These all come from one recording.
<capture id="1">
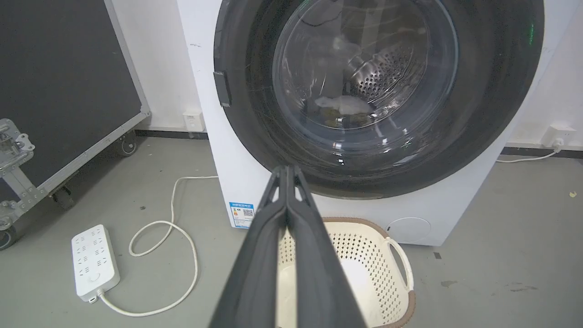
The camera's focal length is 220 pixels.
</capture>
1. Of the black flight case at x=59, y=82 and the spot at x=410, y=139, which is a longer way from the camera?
The black flight case at x=59, y=82
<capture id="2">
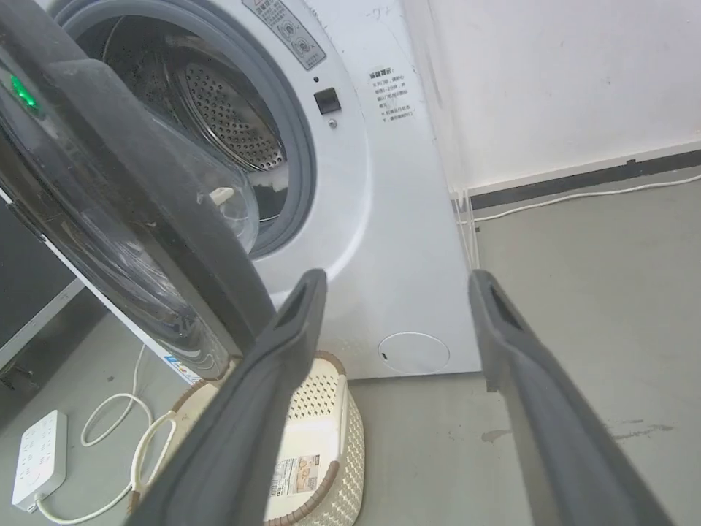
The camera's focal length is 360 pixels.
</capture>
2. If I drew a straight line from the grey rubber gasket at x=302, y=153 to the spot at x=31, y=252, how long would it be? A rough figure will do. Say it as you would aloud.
One hundred thirteen centimetres
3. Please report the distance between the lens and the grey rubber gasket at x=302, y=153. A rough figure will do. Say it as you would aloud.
Forty centimetres
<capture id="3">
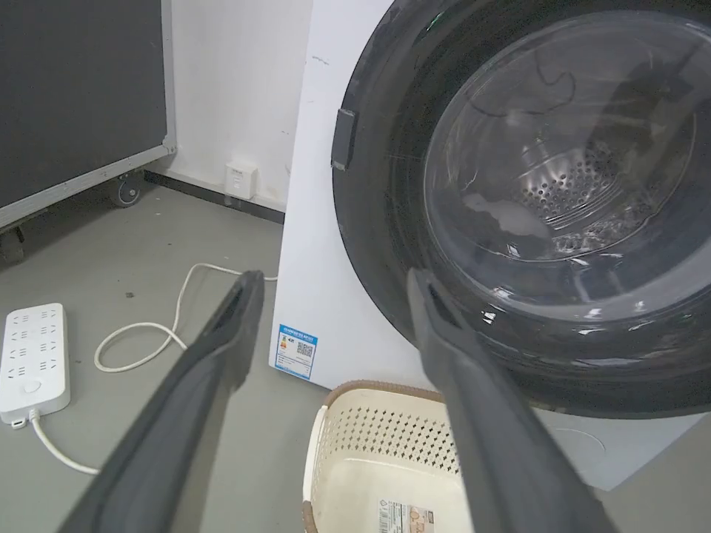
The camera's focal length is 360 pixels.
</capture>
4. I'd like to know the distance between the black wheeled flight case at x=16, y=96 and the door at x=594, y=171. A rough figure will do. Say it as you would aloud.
Ninety-six centimetres
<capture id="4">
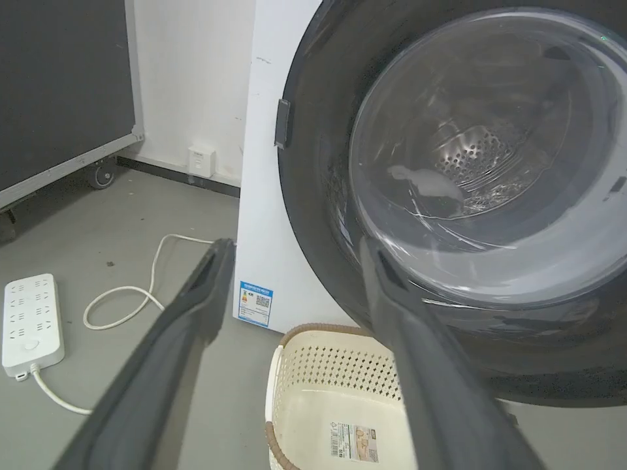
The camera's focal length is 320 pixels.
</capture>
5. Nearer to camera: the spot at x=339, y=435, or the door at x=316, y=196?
The door at x=316, y=196
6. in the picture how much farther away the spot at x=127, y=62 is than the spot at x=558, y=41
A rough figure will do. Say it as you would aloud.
Sixty-four centimetres
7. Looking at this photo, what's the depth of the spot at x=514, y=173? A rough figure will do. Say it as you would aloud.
Forty-four centimetres
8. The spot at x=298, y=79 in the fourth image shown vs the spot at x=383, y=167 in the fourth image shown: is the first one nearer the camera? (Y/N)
Y
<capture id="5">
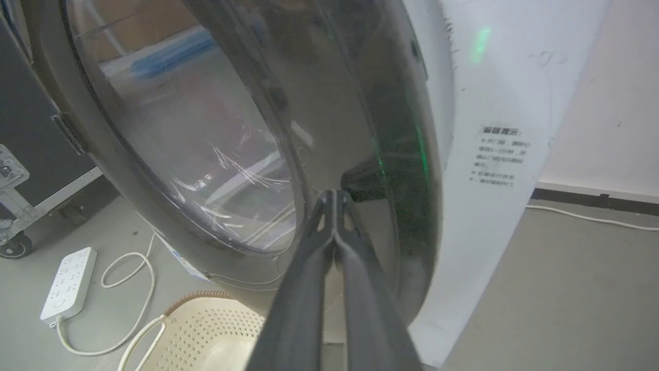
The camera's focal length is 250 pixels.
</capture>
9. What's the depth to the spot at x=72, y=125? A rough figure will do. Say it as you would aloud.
Thirty-three centimetres
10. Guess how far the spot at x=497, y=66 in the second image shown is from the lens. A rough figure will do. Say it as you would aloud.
Seventy-four centimetres
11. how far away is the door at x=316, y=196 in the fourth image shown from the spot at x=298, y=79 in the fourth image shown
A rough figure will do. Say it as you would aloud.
Sixteen centimetres
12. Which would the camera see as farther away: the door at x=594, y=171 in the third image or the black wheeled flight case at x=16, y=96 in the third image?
The black wheeled flight case
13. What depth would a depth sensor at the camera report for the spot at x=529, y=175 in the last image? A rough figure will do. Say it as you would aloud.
Seventeen centimetres
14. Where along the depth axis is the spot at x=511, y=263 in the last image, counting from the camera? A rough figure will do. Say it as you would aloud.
Sixty centimetres
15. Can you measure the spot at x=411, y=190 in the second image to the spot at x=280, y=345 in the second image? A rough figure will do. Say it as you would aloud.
Thirty-two centimetres
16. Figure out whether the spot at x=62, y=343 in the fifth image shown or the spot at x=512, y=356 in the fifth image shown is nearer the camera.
The spot at x=512, y=356 in the fifth image shown
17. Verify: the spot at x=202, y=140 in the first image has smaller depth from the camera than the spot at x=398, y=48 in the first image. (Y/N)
N
